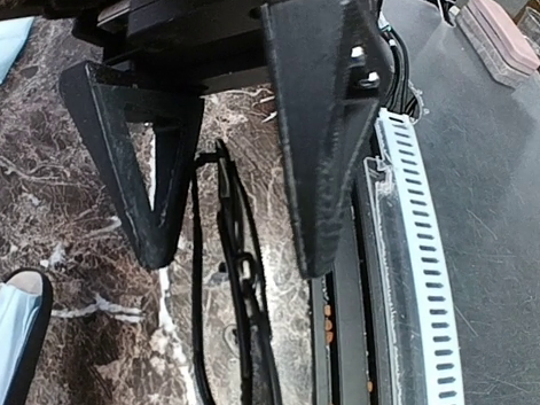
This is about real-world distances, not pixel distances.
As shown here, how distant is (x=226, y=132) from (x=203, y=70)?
0.598 feet

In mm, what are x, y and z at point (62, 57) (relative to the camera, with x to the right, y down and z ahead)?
(-183, -131, 301)

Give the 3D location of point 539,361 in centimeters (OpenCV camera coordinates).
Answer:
(25.5, 14.5, 28.9)

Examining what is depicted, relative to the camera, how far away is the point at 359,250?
29.3 centimetres

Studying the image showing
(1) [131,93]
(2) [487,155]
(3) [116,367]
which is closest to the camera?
(1) [131,93]

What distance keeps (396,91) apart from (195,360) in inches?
13.47

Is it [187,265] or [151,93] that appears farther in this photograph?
[187,265]

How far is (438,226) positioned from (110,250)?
0.265m

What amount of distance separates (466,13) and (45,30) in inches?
24.35

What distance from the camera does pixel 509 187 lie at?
1.288ft

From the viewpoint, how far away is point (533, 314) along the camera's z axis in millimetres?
313

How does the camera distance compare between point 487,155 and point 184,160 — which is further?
point 487,155

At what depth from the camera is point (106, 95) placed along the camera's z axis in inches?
4.60

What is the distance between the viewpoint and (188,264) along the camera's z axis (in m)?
0.247

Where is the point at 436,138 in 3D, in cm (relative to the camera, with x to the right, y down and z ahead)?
(17.5, -6.9, 38.7)

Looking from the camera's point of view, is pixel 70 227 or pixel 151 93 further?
pixel 70 227

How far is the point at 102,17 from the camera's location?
0.118m

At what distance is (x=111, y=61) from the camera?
0.400 ft

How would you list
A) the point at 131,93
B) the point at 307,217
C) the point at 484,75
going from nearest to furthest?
the point at 307,217 < the point at 131,93 < the point at 484,75

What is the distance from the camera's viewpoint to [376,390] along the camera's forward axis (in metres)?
0.240

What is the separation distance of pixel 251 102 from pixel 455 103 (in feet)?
0.874

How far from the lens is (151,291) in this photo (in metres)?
0.230

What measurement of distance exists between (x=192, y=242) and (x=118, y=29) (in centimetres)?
16.0
